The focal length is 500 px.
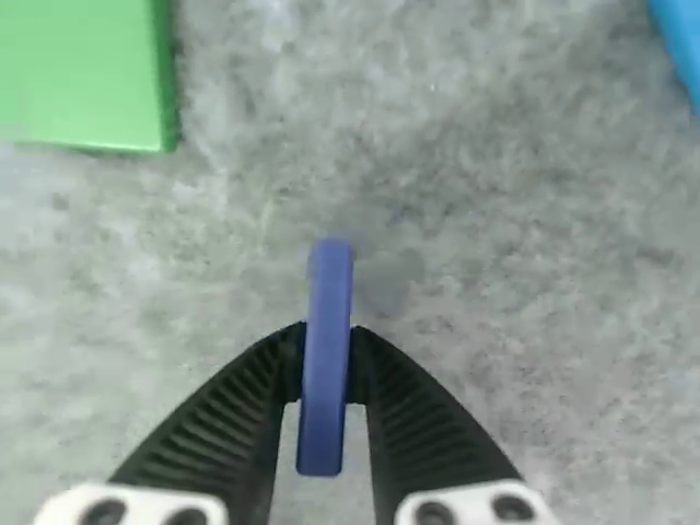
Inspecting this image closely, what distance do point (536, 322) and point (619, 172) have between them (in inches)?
1.71

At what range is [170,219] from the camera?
0.413ft

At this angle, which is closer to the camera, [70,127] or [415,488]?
[415,488]

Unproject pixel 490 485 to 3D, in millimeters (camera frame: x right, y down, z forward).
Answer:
(23, 36, 78)

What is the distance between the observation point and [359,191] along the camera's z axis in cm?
12.0

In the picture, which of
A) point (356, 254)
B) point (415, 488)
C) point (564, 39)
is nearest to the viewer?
point (415, 488)

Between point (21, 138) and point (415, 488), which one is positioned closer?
point (415, 488)

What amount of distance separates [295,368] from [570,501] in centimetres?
11.6

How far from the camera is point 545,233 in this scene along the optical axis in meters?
0.123

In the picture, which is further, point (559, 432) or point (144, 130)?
point (559, 432)

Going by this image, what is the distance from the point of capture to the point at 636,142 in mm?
112

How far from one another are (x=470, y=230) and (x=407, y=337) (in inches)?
1.41

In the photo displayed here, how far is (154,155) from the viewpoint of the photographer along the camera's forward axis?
0.118m

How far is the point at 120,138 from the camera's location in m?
0.109

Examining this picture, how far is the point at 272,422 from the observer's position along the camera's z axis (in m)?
0.097

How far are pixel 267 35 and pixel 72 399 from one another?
0.404 feet

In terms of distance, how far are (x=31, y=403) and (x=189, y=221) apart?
0.085 m

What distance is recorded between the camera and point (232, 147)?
11.7 cm

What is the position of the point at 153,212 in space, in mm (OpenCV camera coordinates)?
(-48, -11, 125)

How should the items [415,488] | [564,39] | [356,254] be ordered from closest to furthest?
[415,488] < [564,39] < [356,254]

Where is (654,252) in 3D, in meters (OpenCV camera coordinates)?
(0.077, -0.001, 0.124)

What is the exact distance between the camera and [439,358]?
14.2 cm
